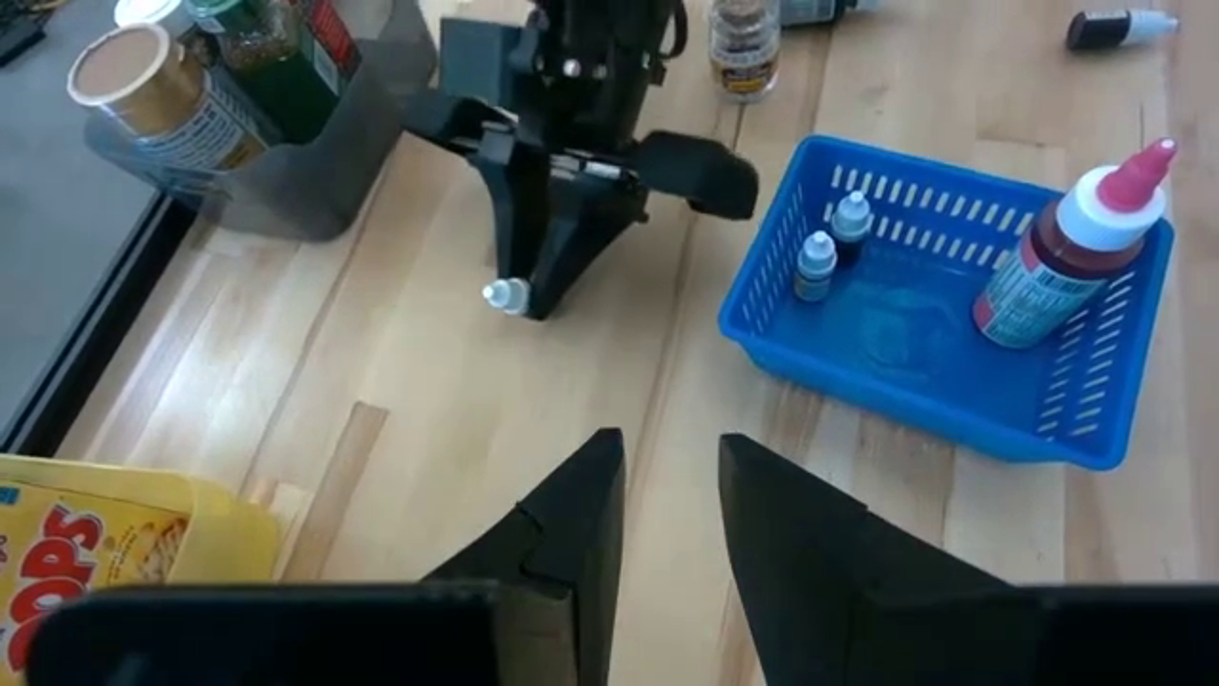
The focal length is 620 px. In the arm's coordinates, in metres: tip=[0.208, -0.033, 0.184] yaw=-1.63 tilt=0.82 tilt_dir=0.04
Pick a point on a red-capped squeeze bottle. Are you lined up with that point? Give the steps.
Red-capped squeeze bottle: pixel (1080, 244)
Where the gripper would land if it went straight down: (684, 579)
Error right in the image ≈ 0.148 m
Error up in the image ≈ 0.099 m
Image right, in the arm's axes = (cos(yaw), sin(yaw)) = (cos(-1.63), sin(-1.63)) = (-0.059, -0.998)
Image up, in the arm's axes = (-sin(yaw), cos(yaw)) = (0.998, -0.059)
Move = error right × image right + error up × image up = 0.148 × (-0.059, -0.998) + 0.099 × (0.998, -0.059) = (0.090, -0.154) m
Goal = tip + move = (0.208, -0.033) + (0.090, -0.154) = (0.298, -0.187) m
Length of the move = √(0.090² + (-0.154)²) = 0.178 m
Lined up (within 0.02 m)? 0.178 ≥ 0.02, so no
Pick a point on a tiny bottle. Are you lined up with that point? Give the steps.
Tiny bottle: pixel (819, 256)
Where the gripper would land if it went straight down: (684, 579)
Error right in the image ≈ 0.070 m
Error up in the image ≈ 0.133 m
Image right, in the arm's axes = (cos(yaw), sin(yaw)) = (cos(-1.63), sin(-1.63)) = (-0.059, -0.998)
Image up, in the arm's axes = (-sin(yaw), cos(yaw)) = (0.998, -0.059)
Move = error right × image right + error up × image up = 0.070 × (-0.059, -0.998) + 0.133 × (0.998, -0.059) = (0.129, -0.078) m
Goal = tip + move = (0.208, -0.033) + (0.129, -0.078) = (0.337, -0.111) m
Length of the move = √(0.129² + (-0.078)²) = 0.151 m
Lined up (within 0.02 m)? 0.151 ≥ 0.02, so no
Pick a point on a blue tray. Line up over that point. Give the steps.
Blue tray: pixel (882, 345)
Where the gripper would land if it went straight down: (684, 579)
Error right in the image ≈ 0.103 m
Error up in the image ≈ 0.105 m
Image right, in the arm's axes = (cos(yaw), sin(yaw)) = (cos(-1.63), sin(-1.63)) = (-0.059, -0.998)
Image up, in the arm's axes = (-sin(yaw), cos(yaw)) = (0.998, -0.059)
Move = error right × image right + error up × image up = 0.103 × (-0.059, -0.998) + 0.105 × (0.998, -0.059) = (0.099, -0.109) m
Goal = tip + move = (0.208, -0.033) + (0.099, -0.109) = (0.307, -0.142) m
Length of the move = √(0.099² + (-0.109)²) = 0.147 m
Lined up before moving (within 0.02 m)? 0.147 ≥ 0.02, so no
